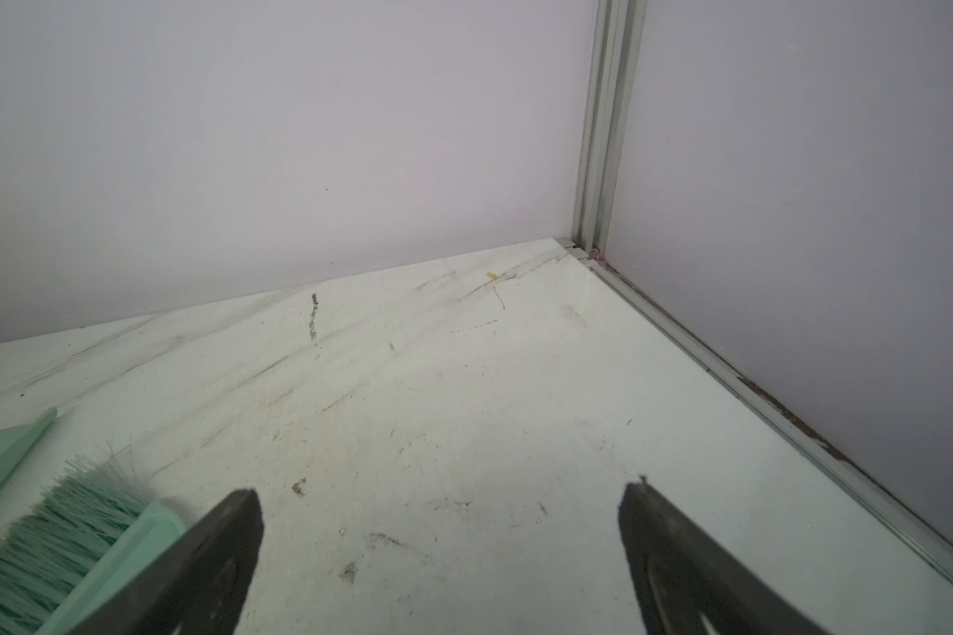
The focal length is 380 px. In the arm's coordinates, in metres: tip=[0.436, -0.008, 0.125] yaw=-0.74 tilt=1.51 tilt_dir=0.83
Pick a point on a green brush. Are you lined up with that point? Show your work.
Green brush: at (92, 535)
Where the gripper would land if lowered straight down: below the image
Gap right in the image ≈ -0.187 m
Gap up in the image ≈ 0.058 m
Image right, in the arm's axes = (cos(yaw), sin(yaw)) = (cos(-0.74), sin(-0.74)) = (0.738, -0.674)
Image up, in the arm's axes = (-sin(yaw), cos(yaw)) = (0.674, 0.738)
Move = gap right × image right + gap up × image up = -0.187 × (0.738, -0.674) + 0.058 × (0.674, 0.738) = (-0.099, 0.169) m
Target = tip + move = (0.436, -0.008) + (-0.099, 0.169) = (0.337, 0.161) m
Length of the move = √((-0.099)² + 0.169²) = 0.196 m
Lined up (within 0.02 m)? 0.196 ≥ 0.02, so no
